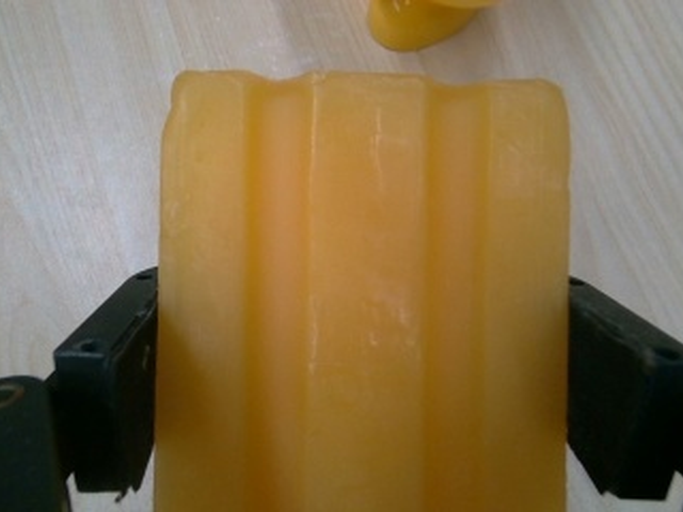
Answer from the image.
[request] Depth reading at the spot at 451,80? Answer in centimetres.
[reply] 17.4 centimeters
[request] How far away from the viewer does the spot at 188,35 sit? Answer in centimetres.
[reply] 17.1 centimeters
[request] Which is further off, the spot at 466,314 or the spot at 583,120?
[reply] the spot at 583,120
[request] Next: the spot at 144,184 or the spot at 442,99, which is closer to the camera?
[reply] the spot at 442,99
